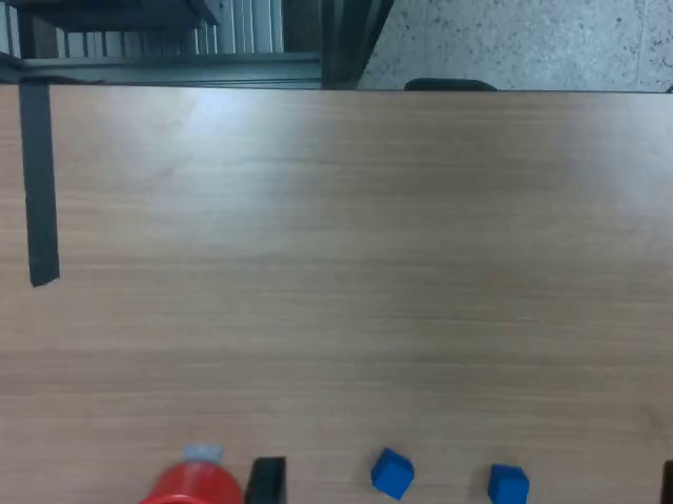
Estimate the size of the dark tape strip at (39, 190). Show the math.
True size: about 15.7 cm
Edges: (33, 82), (45, 284)
Size in pixels = sqrt((45 - 33)^2 + (284 - 82)^2) = 202 px
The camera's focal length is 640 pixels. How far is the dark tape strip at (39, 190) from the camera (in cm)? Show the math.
Depth = focal length * true size / size in pixels = 640 * 15.7 / 202 = 49.7 cm
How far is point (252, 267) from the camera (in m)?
0.52
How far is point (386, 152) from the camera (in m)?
0.51
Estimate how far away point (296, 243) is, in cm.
51.7
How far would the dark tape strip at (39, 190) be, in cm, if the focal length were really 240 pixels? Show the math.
Depth = focal length * true size / size in pixels = 240 * 15.7 / 202 = 18.7 cm
